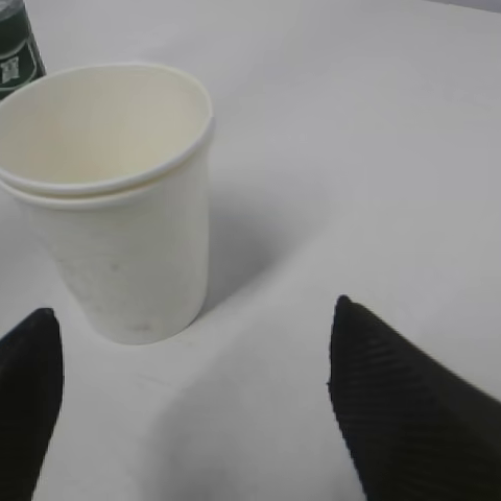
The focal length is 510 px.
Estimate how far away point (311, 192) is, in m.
0.26
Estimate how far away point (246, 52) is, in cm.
38.9
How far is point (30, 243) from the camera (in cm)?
25.5
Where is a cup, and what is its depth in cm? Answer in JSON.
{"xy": [190, 315], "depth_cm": 20.3}
